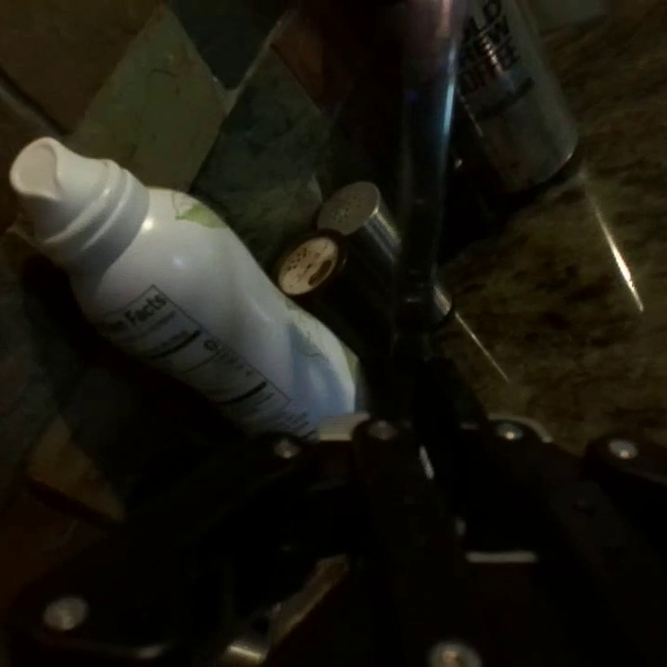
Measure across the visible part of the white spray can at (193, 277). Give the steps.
Real size: about 5.0 cm
Opposite edges: (122, 349), (237, 235)
Apparent size = sqrt((237 - 122)^2 + (349 - 235)^2) = 162 px
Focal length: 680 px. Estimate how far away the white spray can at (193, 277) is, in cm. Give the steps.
Depth = focal length * real size / apparent size = 680 * 5.0 / 162 = 21.0 cm
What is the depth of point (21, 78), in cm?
21.0
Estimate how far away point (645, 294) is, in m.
0.288
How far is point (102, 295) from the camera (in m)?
0.195
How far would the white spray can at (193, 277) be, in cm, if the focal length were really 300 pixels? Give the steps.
Depth = focal length * real size / apparent size = 300 * 5.0 / 162 = 9.3 cm
